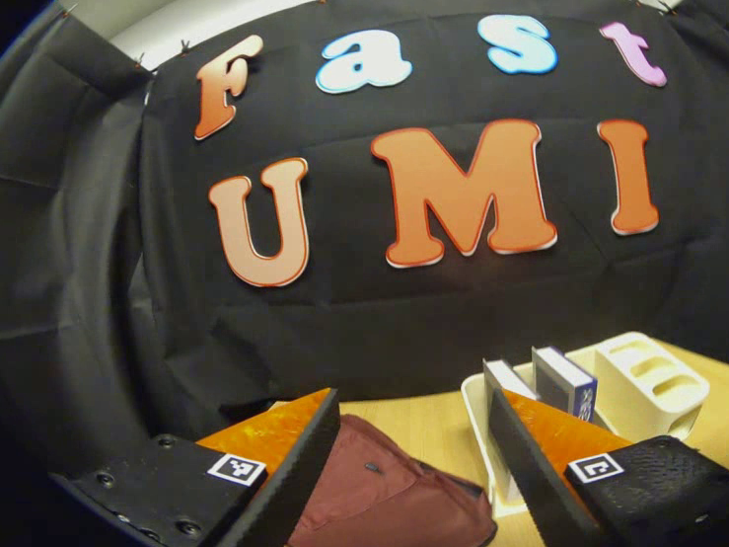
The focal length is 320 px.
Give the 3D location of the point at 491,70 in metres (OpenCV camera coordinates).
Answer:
(0.272, -0.517, 0.528)

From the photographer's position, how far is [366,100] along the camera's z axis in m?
0.603

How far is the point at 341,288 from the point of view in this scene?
2.296ft

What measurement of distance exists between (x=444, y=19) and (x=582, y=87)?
0.393m

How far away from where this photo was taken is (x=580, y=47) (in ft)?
1.471

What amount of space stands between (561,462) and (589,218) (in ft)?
2.221

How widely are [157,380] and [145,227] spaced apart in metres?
0.459

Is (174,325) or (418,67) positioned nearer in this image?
(418,67)

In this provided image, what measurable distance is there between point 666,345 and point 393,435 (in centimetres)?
76.3

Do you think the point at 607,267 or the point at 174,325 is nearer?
the point at 607,267

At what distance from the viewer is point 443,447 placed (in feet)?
1.805

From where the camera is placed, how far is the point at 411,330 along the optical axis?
2.326 ft

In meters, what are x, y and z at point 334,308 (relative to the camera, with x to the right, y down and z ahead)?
(-0.069, 0.091, 0.717)

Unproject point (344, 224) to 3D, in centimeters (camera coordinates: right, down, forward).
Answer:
(-4.3, -11.7, 66.5)

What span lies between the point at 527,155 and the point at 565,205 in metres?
0.150

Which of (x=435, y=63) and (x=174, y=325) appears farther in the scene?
(x=174, y=325)

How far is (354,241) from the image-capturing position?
66.8 cm

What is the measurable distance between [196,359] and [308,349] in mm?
320

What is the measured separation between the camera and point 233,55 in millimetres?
647

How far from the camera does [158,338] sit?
687 millimetres

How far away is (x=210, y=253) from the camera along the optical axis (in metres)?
0.754
